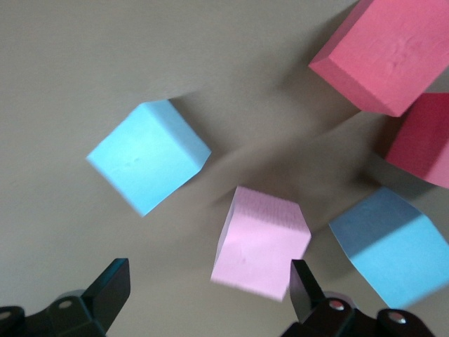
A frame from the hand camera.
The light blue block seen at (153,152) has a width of 79 mm.
